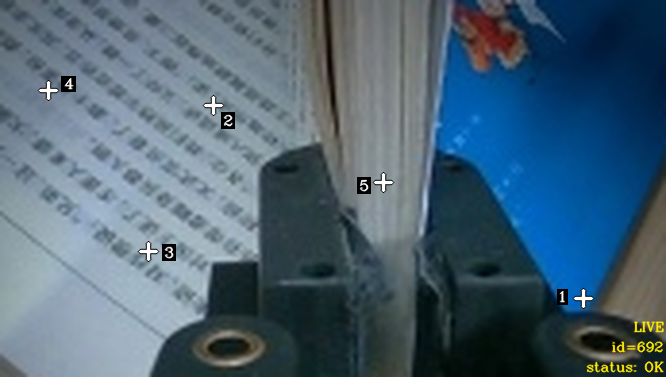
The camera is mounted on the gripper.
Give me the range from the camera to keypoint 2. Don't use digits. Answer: One hundred ninety-three millimetres
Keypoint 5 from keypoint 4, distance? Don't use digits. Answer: One hundred ten millimetres
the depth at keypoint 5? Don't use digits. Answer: Ninety-six millimetres
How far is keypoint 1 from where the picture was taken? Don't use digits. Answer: Two hundred sixteen millimetres
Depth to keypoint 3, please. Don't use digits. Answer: One hundred seventy millimetres
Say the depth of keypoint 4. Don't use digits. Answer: One hundred eighty millimetres
